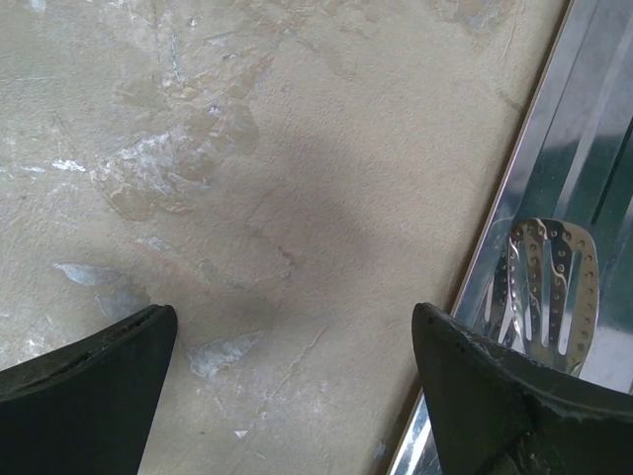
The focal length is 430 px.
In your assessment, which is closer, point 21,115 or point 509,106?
point 21,115

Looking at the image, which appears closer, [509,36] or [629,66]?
[509,36]

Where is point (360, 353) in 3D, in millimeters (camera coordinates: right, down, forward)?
(18, 49, 178)

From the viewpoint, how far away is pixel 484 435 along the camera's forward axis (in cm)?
8.8

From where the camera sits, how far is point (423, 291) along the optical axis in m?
0.184

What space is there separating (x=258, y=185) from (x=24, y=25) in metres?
0.087

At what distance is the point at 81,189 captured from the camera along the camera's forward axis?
139 millimetres

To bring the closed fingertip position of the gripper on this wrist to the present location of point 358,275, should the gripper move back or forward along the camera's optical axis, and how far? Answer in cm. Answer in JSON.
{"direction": "forward", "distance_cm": 2.5}

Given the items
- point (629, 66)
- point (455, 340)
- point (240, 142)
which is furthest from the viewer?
point (629, 66)

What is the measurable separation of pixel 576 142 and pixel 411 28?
0.097m

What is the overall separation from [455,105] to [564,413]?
0.469ft

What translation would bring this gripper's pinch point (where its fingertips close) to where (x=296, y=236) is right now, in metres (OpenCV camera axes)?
(0.001, -0.026, 0.015)

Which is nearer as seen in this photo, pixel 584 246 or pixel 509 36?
pixel 584 246

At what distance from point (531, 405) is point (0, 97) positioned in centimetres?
16.1

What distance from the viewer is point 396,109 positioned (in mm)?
170

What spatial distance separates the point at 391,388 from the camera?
0.185 m

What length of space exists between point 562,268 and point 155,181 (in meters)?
0.157

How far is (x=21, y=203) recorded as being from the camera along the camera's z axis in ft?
0.440

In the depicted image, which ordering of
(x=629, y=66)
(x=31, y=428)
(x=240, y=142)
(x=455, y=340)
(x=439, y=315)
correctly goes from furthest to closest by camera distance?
(x=629, y=66), (x=240, y=142), (x=439, y=315), (x=455, y=340), (x=31, y=428)

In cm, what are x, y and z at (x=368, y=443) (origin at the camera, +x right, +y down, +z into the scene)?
(2.3, 9.0, 18.5)

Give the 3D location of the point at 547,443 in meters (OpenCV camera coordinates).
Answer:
(0.035, 0.032, 0.065)

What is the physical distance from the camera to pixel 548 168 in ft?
0.641

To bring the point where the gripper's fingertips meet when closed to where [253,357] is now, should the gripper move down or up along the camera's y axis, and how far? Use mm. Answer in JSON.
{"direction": "down", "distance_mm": 21}

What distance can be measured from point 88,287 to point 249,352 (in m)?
0.062

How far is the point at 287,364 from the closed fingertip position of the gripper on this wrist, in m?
0.033

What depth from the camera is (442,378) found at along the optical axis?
0.375ft

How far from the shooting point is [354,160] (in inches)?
6.57
